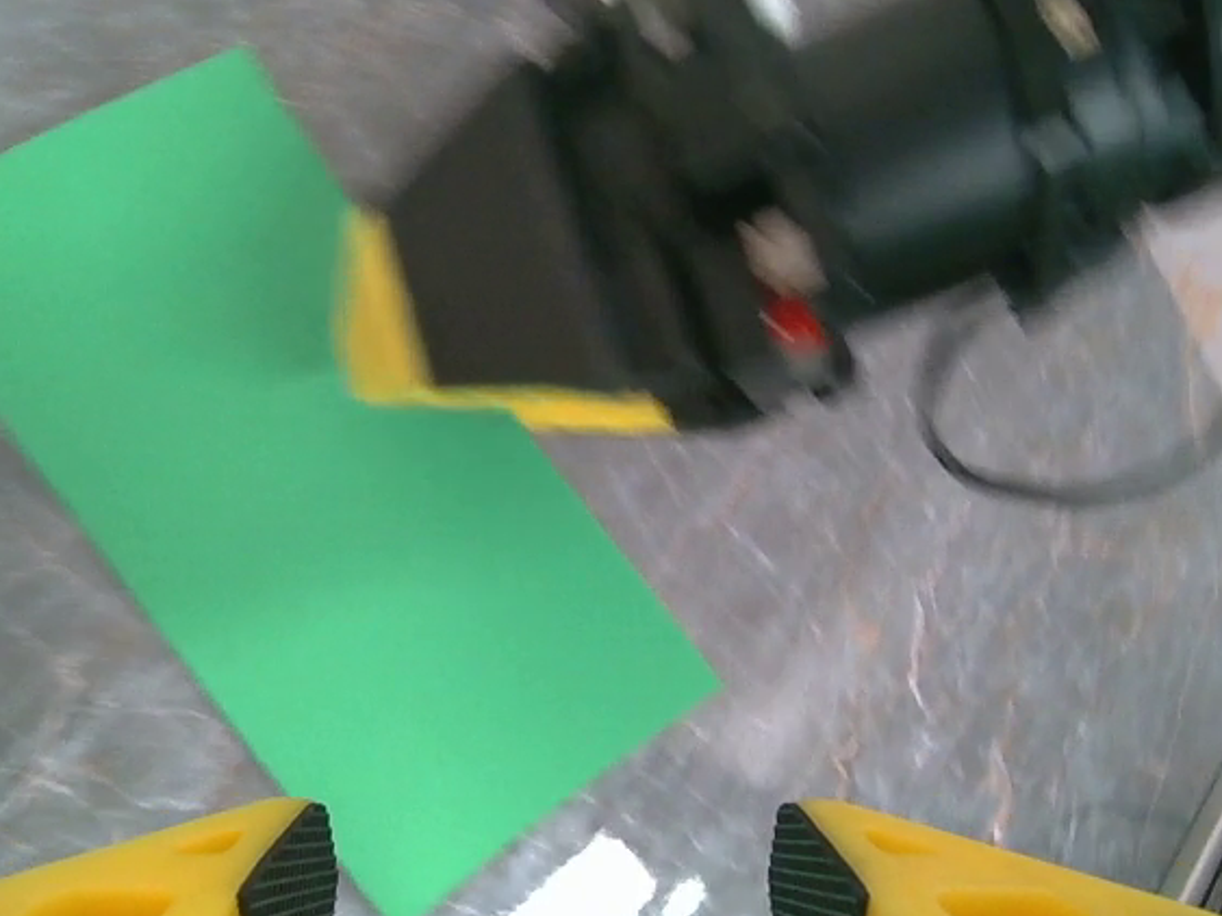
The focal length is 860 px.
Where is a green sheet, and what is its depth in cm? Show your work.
Pixel: (413, 621)
Edge pixels: (46, 135), (554, 804)
Size in pixels = sqrt((554 - 46)**2 + (804 - 135)**2) = 840 px
True size ~ 20.8 cm
Depth = focal length * true size / size in pixels = 860 * 20.8 / 840 = 21.3 cm
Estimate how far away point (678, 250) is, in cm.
13.8
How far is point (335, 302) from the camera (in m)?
0.228
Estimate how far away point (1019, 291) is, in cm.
15.0
